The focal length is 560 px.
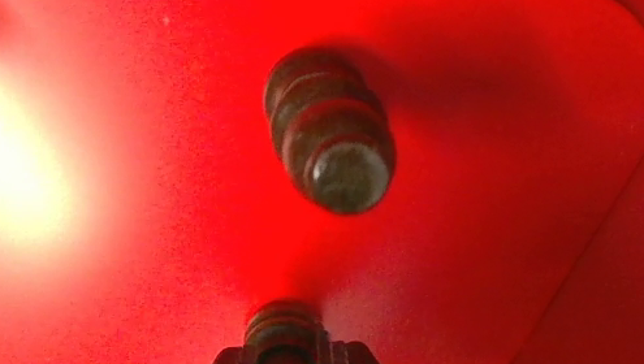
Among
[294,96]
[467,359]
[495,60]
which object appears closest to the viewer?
[294,96]

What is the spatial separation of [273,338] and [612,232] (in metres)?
0.063

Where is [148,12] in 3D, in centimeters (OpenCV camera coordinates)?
(-2.8, -2.7, 8.8)

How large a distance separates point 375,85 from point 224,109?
0.085 feet

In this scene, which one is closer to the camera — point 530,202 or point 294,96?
point 294,96

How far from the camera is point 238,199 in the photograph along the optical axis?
0.330 ft

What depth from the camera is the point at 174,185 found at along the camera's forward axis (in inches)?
3.88

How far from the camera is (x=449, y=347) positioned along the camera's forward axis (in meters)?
0.115

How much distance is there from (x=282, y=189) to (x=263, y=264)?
0.052ft

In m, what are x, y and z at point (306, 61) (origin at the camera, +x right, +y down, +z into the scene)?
(-0.003, -0.019, 0.088)

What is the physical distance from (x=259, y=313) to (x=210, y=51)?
5.0 cm

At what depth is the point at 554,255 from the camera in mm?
109

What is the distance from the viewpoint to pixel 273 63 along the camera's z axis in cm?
9.2

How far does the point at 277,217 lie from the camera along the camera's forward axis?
0.102m

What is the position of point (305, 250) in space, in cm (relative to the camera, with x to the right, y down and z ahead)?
(-0.3, 1.3, 10.5)

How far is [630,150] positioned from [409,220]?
4.1 cm

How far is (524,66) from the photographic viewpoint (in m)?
0.096

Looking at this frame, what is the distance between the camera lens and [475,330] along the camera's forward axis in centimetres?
11.4

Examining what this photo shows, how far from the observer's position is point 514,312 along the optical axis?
0.371 feet

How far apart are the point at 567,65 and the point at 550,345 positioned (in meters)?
0.052

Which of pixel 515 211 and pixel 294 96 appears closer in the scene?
pixel 294 96

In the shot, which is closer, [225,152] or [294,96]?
[294,96]

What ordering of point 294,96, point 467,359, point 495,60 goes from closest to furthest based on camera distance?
1. point 294,96
2. point 495,60
3. point 467,359
